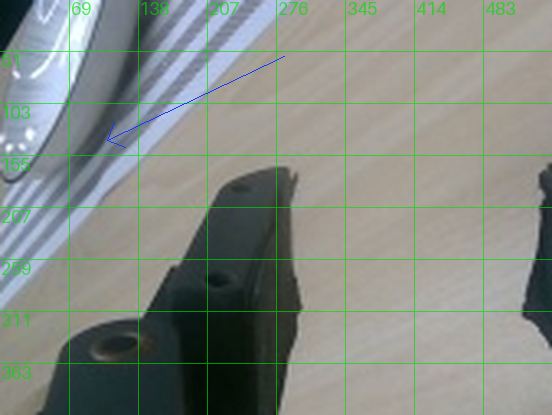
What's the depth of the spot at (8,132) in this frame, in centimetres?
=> 47.5cm
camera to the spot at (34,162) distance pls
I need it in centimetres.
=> 38.8cm
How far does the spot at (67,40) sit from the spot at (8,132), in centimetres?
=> 7.0cm
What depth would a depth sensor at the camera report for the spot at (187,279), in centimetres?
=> 7.8cm
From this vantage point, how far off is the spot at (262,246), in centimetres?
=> 8.4cm
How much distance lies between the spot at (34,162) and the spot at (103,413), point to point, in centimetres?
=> 34.5cm
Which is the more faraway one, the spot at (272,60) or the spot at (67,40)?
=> The spot at (67,40)
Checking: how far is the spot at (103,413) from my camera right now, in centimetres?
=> 6.4cm
